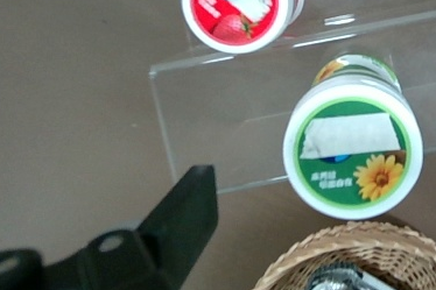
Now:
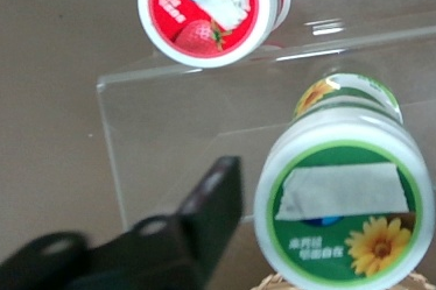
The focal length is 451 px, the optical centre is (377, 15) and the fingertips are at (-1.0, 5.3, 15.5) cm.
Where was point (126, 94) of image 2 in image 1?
[173, 80]
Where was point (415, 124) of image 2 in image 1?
[413, 95]
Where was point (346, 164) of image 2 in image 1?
[351, 115]
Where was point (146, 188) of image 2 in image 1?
[193, 156]
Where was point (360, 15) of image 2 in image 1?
[365, 8]
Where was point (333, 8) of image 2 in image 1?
[341, 3]
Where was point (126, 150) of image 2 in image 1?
[176, 127]
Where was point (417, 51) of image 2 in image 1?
[412, 34]
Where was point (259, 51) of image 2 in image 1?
[280, 40]
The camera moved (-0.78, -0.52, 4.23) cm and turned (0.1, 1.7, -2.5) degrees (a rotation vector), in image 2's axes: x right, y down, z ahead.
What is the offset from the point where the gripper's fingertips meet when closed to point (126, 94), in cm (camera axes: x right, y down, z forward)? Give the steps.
Same point in image 1: (173, 80)
Lens distortion: small
Corrected for the turn = (173, 80) rotated by (-0.1, -1.7, 2.5) degrees = (154, 72)
Shift in x = 154 - 126 = 28 px
Pixels from centre = 154 - 377 = -223 px
Depth = (focal length * move right - pixels from centre * move ahead) / shift = (451 * (-0.78) - (-223) * 4.23) / 28 = (-351.78 - (-943.29)) / 28 = 591.51 / 28 = 21.1 cm
Right of the camera ≈ -11.9 cm
Down from the camera ≈ 3.7 cm
From the fingertips = (right, down, depth) - fingertips = (-11.9, 3.7, 21.1) - (-1.0, 5.3, 15.5) = (-10.9, -1.6, 5.6) cm
Between the fingers? no
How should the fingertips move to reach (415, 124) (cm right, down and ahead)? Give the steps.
Same point in image 1: (413, 95)
Lens distortion: small
Corrected for the turn = (413, 95) rotated by (-0.1, -1.7, 2.5) degrees = (396, 97)
Shift in y = 97 - 124 = -27 px
Pixels from centre = 97 - 15 = 82 px
Depth = (focal length * move down - pixels from centre * move ahead) / shift = (451 * (-0.52) - 82 * 4.23) / (-27) = (-234.52 - 346.86) / (-27) = -581.38 / (-27) = 21.5 cm
Right of the camera = (x - centre x) * depth / focal length = (415 - 377) * 21.5 / 451 = 1.8 cm
Down from the camera = (y - centre y) * depth / focal length = (124 - 15) * 21.5 / 451 = 5.2 cm
From the fingertips = (right, down, depth) - fingertips = (1.8, 5.2, 21.5) - (-1.0, 5.3, 15.5) = (2.8, -0.1, 6.0) cm
Between the fingers? no
